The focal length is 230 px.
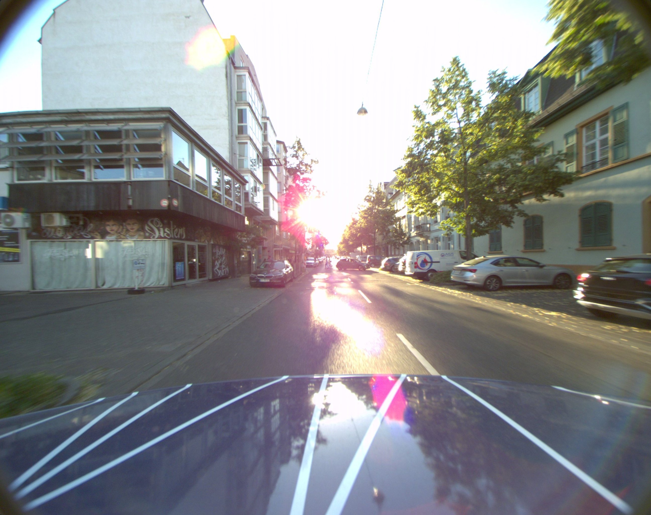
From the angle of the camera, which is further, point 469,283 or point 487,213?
point 487,213

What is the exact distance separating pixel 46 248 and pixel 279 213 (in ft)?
76.2

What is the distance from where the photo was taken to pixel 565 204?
39.3 ft

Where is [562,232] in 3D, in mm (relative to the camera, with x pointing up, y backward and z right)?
(1430, -12140, 12521)

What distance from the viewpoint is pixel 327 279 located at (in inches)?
700

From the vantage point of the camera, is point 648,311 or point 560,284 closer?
point 648,311

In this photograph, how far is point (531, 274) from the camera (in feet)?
30.5

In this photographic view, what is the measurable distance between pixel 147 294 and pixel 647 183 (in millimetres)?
20619

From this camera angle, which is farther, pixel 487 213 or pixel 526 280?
pixel 487 213

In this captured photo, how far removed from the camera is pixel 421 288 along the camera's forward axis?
39.2 feet

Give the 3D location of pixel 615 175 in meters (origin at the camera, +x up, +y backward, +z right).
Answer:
(3.61, -9.83, 12.41)

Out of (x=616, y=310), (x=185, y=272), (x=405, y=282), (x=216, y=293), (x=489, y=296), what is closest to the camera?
(x=616, y=310)

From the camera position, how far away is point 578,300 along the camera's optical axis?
524cm

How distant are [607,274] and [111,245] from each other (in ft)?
54.3

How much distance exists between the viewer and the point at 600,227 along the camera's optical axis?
1057 cm

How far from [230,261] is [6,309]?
10.1 metres

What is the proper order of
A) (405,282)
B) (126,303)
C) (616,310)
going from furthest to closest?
(405,282) > (126,303) > (616,310)

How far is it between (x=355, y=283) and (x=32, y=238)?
49.6 ft

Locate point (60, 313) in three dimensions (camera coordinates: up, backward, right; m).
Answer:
(-1.55, -6.66, -7.74)

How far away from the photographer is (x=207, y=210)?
1169 centimetres

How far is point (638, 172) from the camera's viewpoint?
29.9 feet

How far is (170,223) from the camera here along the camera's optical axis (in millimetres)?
10838

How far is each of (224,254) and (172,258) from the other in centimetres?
442
